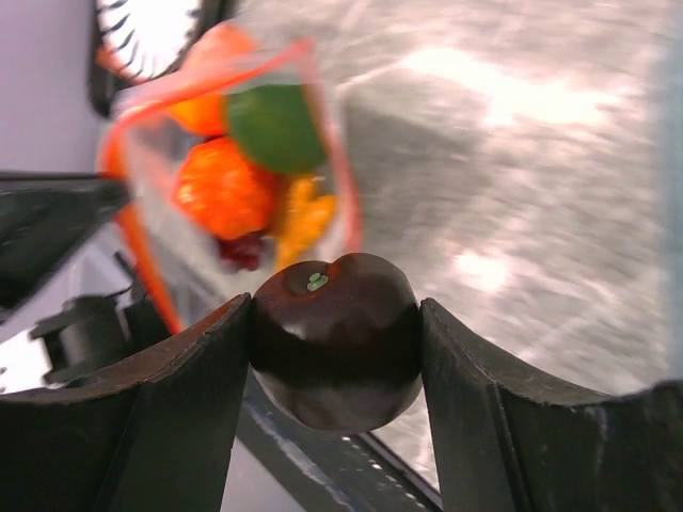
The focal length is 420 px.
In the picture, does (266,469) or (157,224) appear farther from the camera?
(157,224)

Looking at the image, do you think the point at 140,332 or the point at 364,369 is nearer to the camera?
the point at 364,369

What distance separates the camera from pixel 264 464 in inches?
18.78

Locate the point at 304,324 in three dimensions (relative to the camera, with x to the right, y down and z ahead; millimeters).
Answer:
(-13, 21, 125)

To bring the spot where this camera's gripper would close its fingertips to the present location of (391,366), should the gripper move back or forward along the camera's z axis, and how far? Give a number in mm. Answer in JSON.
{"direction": "back", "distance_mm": 22}

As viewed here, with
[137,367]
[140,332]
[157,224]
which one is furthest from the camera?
[157,224]

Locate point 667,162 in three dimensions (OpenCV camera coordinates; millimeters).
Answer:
(182, -52, 238)

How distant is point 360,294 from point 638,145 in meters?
0.217

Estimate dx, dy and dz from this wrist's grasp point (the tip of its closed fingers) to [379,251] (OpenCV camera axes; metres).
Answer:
(0.031, -0.021, 0.209)

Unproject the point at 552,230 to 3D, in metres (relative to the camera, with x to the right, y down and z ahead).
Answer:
(0.135, -0.015, 0.278)

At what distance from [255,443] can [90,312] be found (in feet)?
0.755

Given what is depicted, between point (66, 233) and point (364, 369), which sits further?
point (66, 233)

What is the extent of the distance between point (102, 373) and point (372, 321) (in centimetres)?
7.1

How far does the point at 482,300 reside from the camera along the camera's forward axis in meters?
0.312

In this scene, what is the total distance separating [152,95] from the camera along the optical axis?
0.199 m

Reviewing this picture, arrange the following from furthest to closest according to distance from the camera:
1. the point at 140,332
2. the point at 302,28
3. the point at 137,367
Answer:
the point at 140,332 > the point at 302,28 > the point at 137,367

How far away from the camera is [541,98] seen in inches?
10.65

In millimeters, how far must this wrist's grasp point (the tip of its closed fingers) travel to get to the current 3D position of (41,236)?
155

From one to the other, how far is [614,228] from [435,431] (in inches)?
8.14

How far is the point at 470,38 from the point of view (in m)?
0.291

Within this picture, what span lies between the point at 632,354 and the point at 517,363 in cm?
22.8

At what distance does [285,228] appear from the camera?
33.8 centimetres

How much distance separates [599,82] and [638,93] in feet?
0.073

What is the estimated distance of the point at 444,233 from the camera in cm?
32.2

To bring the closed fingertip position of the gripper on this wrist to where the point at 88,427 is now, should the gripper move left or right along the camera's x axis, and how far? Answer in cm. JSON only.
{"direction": "left", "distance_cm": 3.0}

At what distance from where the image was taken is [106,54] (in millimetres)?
528

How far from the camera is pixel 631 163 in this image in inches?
9.76
